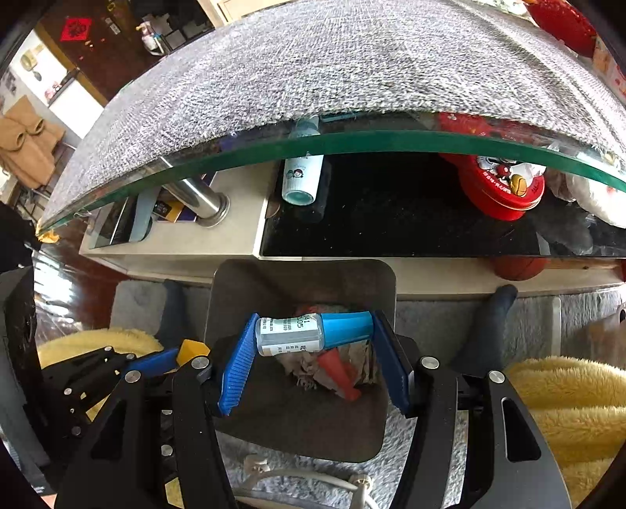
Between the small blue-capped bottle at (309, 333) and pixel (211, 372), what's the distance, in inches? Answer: 1.9 in
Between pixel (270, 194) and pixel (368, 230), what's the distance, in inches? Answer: 5.1 in
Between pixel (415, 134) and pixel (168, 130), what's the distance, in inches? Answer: 5.3 in
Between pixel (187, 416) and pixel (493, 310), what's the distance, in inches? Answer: 16.5 in
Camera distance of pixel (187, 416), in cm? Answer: 5.0 cm
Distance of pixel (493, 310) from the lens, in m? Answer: 0.305 m
